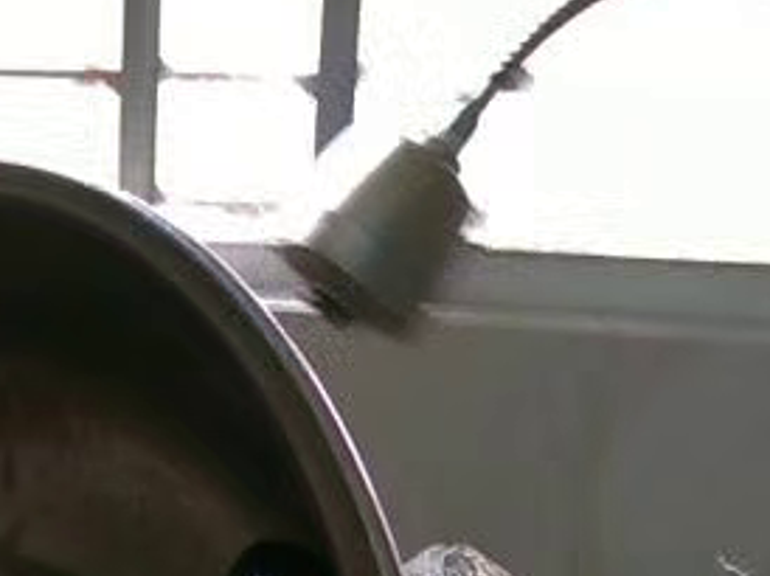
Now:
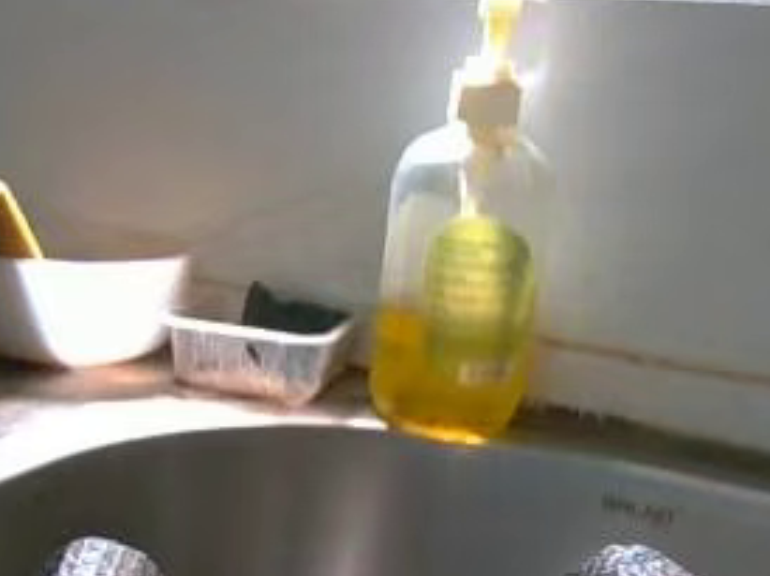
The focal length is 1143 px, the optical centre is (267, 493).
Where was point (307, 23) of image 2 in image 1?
out of view
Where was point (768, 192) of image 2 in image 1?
[382, 469]
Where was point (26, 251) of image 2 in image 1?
out of view
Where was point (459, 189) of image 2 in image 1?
hidden
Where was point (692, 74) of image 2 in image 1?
[307, 372]
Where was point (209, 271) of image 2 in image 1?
out of view
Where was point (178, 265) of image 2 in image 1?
out of view
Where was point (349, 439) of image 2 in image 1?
out of view
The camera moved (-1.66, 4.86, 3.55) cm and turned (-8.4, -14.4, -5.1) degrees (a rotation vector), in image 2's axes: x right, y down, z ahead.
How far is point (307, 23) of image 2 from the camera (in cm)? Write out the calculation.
In image 1: out of view, so can't triangulate
Depth ≈ 55.6 cm
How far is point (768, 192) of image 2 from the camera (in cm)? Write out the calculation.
In image 1: (382, 469)
Lens distortion: small
Without the rotation = (382, 469) rotated by (8.4, 14.4, 5.1) degrees = (700, 317)
Disparity in y = 317 − 192 = 125 px
Pixels from centre = 317 − 493 = -176 px
Depth = (focal length × move down − pixels from centre × move ahead) ÷ disparity = (1143 × 4.86 − (-176) × 3.55) ÷ 125 = (5554.98 − (-624.8)) ÷ 125 = 6179.78 ÷ 125 = 49.4 cm
